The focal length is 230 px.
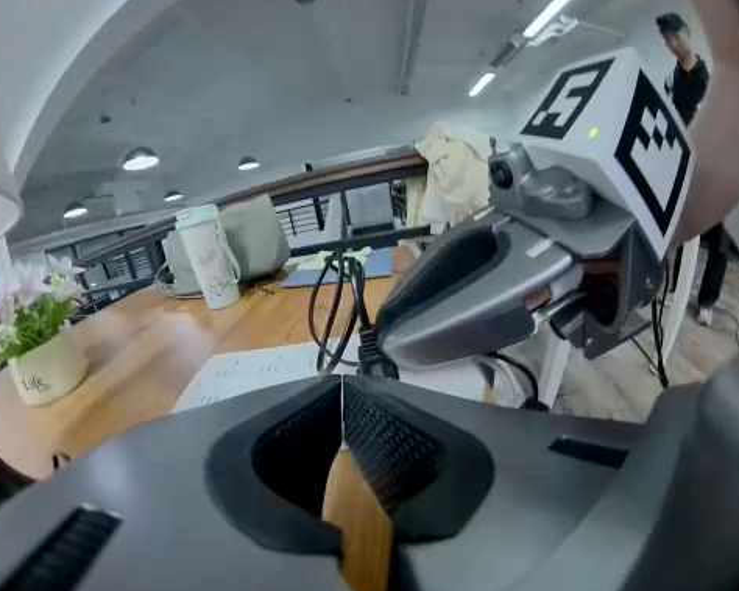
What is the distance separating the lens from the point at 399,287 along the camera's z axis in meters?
0.149

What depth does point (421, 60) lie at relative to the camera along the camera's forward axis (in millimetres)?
2921

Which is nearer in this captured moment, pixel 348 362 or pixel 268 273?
pixel 348 362

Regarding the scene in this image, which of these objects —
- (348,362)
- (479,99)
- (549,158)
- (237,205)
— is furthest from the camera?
(479,99)

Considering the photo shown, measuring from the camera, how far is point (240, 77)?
230.4cm

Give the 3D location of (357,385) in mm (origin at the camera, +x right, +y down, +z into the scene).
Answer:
(-5, 41, 106)

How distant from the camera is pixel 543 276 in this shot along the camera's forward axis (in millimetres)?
86

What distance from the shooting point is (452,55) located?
2.828 metres

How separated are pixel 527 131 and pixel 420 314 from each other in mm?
118

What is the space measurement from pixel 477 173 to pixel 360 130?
5344 mm

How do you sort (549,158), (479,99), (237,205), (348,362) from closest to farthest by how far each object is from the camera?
(549,158), (348,362), (237,205), (479,99)

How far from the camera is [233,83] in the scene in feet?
7.826

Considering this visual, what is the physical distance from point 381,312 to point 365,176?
562mm

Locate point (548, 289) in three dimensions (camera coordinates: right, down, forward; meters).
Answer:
(0.077, -0.001, 0.090)

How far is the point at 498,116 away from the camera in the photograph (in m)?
4.366

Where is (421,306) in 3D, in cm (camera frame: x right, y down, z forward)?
(2.7, 0.6, 12.3)

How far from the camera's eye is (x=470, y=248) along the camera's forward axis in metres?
0.140

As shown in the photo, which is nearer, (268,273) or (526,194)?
(526,194)

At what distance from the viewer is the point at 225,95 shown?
8.576ft

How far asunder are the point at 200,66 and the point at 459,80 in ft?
16.213

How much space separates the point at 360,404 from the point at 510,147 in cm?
15.3

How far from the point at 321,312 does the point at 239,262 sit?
0.855 ft

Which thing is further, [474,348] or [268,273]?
[268,273]
